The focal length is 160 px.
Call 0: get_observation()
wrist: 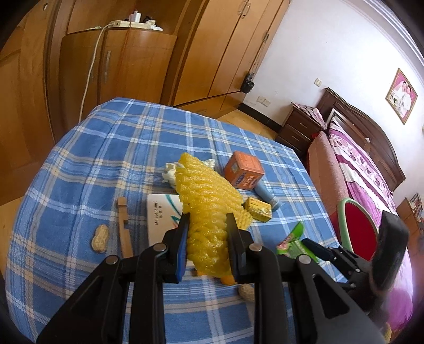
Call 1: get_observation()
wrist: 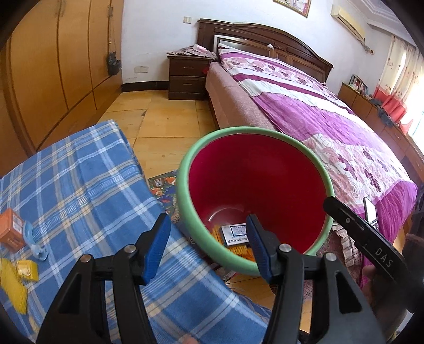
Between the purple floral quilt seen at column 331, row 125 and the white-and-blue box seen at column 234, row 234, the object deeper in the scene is the purple floral quilt.
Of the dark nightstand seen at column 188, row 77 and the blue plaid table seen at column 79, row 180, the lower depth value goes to the blue plaid table.
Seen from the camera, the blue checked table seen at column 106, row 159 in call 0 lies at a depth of 21.2 cm.
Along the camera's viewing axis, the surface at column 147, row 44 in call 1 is 133.4 cm out.
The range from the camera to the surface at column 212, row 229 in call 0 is 9.5 cm.
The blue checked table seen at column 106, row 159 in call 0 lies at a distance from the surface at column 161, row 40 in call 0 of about 66.3 cm.
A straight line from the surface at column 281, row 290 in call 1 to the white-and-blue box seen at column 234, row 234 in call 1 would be 30.5 cm long.
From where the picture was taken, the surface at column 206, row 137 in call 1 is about 24.9 cm away.
